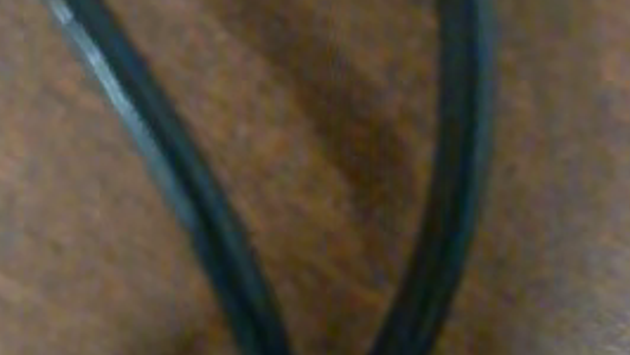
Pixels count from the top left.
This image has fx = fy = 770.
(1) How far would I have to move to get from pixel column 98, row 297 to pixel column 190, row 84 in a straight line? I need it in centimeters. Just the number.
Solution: 3.0
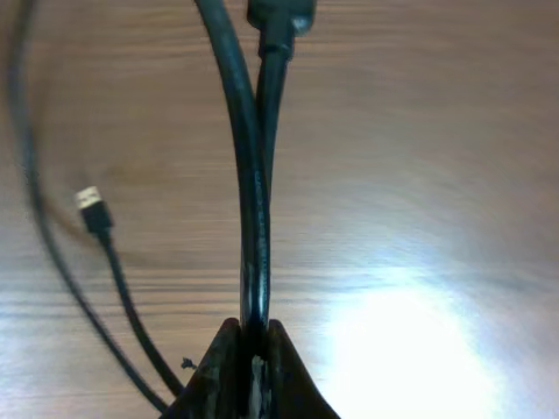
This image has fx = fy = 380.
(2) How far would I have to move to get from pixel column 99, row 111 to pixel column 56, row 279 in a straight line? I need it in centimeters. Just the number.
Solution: 12.2
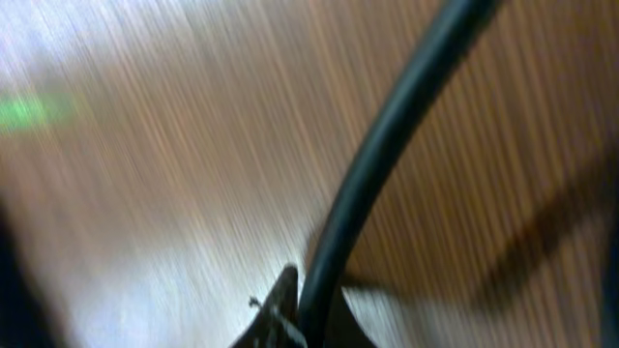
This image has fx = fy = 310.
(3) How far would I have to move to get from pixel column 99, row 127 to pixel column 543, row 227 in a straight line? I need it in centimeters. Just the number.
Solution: 14.7
